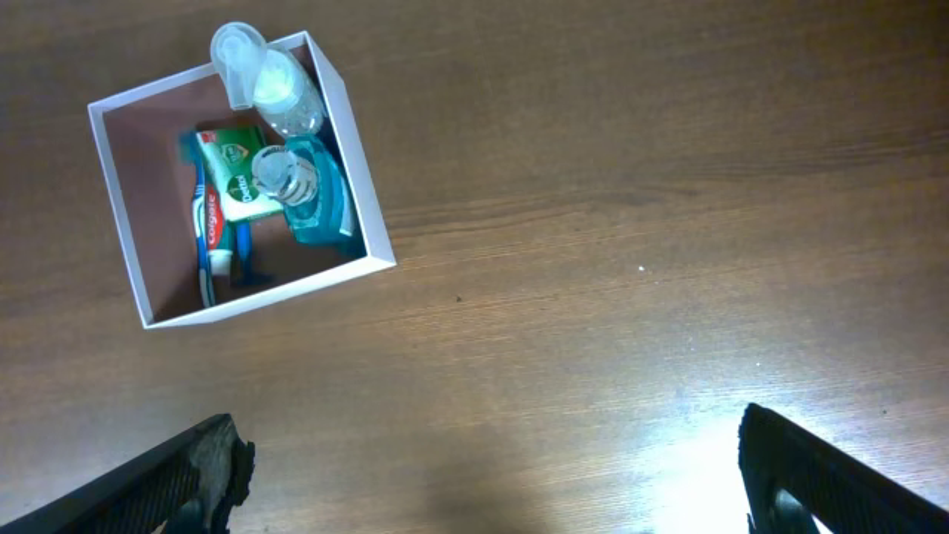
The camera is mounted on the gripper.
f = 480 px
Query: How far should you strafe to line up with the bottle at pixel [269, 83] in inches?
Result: Around 6 inches left.
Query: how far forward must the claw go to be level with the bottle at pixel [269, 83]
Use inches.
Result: That'd be 11 inches.
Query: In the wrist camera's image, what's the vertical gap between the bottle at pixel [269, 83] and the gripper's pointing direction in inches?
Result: 2 inches up relative to the gripper axis.
